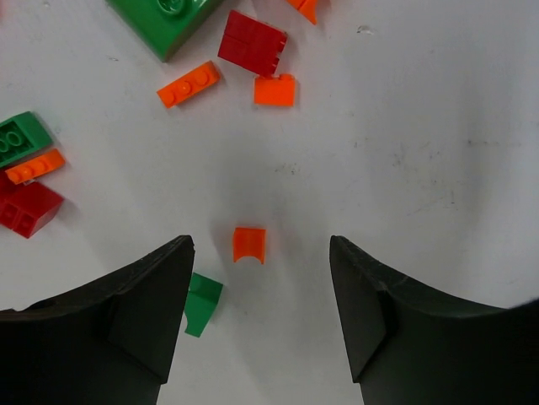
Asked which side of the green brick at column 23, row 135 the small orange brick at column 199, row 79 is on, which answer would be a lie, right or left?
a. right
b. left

b.

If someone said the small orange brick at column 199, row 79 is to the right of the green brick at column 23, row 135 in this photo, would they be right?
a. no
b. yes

b.

